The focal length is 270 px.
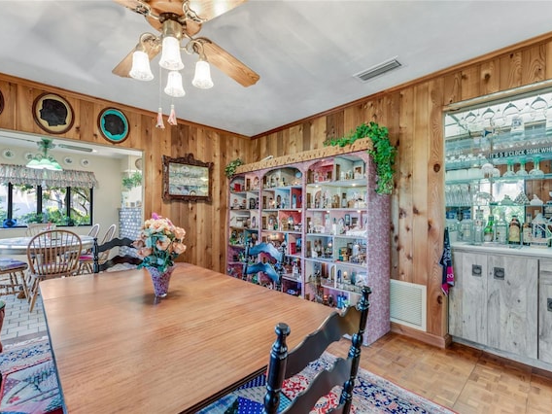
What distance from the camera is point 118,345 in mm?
1014

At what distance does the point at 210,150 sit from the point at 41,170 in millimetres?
4643

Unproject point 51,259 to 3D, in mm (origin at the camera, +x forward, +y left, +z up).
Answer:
(3337, 2849, -672)

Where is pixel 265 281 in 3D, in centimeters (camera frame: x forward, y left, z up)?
(387, 15, -106)

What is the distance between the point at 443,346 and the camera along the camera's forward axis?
101 inches

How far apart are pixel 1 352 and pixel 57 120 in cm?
228

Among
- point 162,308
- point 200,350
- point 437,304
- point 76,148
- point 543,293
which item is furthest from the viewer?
point 76,148

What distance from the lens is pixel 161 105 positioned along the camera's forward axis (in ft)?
10.9

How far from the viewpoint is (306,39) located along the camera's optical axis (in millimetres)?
2095

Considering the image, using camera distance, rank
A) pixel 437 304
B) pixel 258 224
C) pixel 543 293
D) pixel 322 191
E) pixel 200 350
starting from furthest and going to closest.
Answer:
pixel 258 224
pixel 322 191
pixel 437 304
pixel 543 293
pixel 200 350

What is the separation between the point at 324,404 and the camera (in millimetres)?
1838

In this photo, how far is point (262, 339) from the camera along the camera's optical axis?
1107 mm

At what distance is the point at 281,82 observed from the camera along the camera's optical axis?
9.12ft

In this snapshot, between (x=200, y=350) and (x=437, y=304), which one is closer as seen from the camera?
(x=200, y=350)

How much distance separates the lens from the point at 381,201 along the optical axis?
2851 millimetres

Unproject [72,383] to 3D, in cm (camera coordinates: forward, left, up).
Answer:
(79, 61, -53)

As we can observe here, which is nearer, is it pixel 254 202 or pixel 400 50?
pixel 400 50

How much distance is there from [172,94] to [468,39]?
2285mm

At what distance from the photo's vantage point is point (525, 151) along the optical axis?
2.55 m

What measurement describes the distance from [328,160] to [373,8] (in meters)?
1.58

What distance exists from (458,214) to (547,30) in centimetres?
163

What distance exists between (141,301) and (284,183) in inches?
102

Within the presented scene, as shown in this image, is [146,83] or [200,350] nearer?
[200,350]
